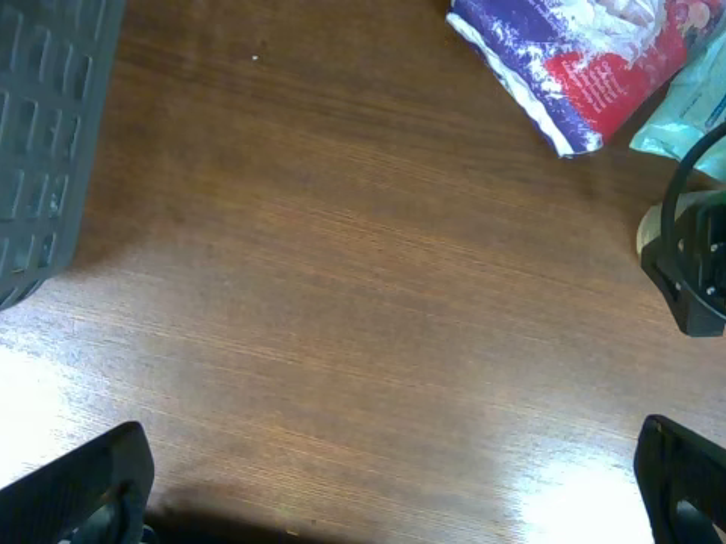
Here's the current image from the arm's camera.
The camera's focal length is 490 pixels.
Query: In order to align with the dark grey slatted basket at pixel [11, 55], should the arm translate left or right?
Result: left
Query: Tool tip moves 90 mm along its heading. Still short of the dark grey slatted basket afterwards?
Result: Yes
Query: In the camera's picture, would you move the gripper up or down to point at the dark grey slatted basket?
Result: up
